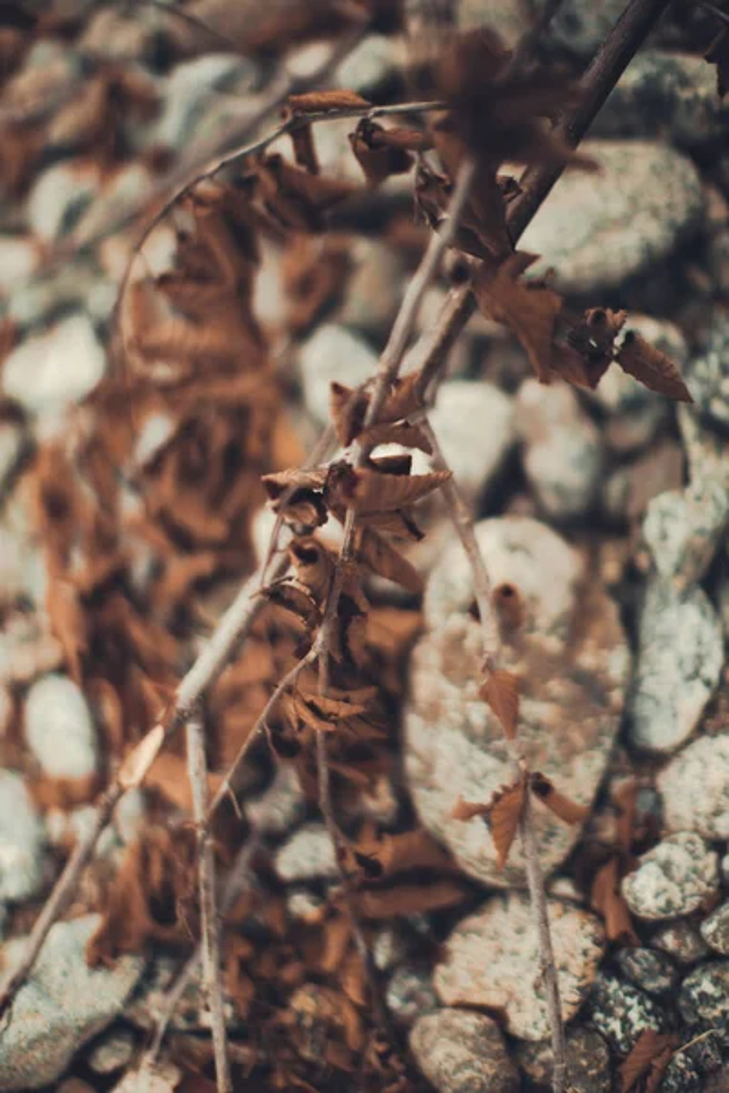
- Can u tell how long the rock at pixel (x=544, y=676) is
Answer in a sentence.
- The span of the rock at pixel (x=544, y=676) along its longest direction is 13.3 centimeters.
- For the log: distance between the withered leaf at pixel (x=520, y=308) and the rock at pixel (x=544, y=676)? Answer in a sentence.
- The distance of the withered leaf at pixel (x=520, y=308) from the rock at pixel (x=544, y=676) is about 15.7 centimeters.
- narrower than 3 centimeters, the rock at pixel (x=544, y=676)?
- nope
